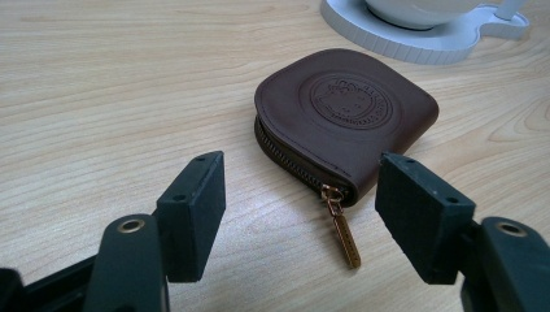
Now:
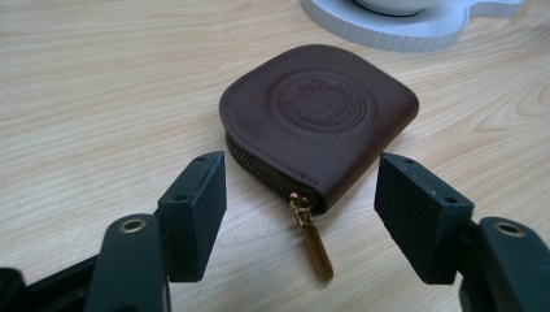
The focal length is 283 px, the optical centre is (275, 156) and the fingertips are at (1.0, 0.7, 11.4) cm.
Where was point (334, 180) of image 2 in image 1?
[364, 173]
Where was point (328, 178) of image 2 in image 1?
[359, 172]
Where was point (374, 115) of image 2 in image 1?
[399, 116]
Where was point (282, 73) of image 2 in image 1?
[312, 73]
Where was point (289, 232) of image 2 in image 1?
[320, 221]
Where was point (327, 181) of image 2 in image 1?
[358, 174]
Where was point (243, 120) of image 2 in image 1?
[277, 113]
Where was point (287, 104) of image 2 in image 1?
[318, 101]
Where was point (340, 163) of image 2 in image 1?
[370, 158]
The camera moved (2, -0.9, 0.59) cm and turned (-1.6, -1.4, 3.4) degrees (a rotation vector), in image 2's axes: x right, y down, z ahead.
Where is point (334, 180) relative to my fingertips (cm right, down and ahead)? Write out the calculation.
Match in image 1: (364, 173)
Lens distortion: small
Corrected for the turn = (364, 173) rotated by (1.6, 1.4, -3.4) degrees = (372, 160)
Parallax in x = 372 - 334 = 38 px
Pixels from centre = 372 - 275 = 97 px
Depth = (focal length × move right - pixels from centre × move ahead) / parallax = (283 × 2 - 97 × 0.59) / 38 = (566 - 57.23) / 38 = 508.77 / 38 = 13.4 cm
Right of the camera = (x - centre x) × depth / focal length = (334 - 275) × 13.4 / 283 = 2.8 cm
Down from the camera = (y - centre y) × depth / focal length = (180 - 156) × 13.4 / 283 = 1.1 cm
Offset = (right, down, depth) - fingertips = (2.8, 1.1, 13.4) - (1.0, 0.7, 11.4) = (1.8, 0.4, 2.0) cm
Between the fingers? no
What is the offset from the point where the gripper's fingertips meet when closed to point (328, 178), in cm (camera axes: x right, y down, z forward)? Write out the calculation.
Match in image 1: (359, 172)
Lens distortion: small
Corrected for the turn = (359, 172) rotated by (1.6, 1.4, -3.4) degrees = (367, 159)
Parallax in x = 367 - 328 = 39 px
Pixels from centre = 367 - 275 = 92 px
Depth = (focal length × move right - pixels from centre × move ahead) / parallax = (283 × 2 - 92 × 0.59) / 39 = (566 - 54.28) / 39 = 511.72 / 39 = 13.1 cm
Right of the camera = (x - centre x) × depth / focal length = (328 - 275) × 13.1 / 283 = 2.5 cm
Down from the camera = (y - centre y) × depth / focal length = (178 - 156) × 13.1 / 283 = 1.0 cm
Offset = (right, down, depth) - fingertips = (2.5, 1.0, 13.1) - (1.0, 0.7, 11.4) = (1.5, 0.3, 1.7) cm
Between the fingers? no
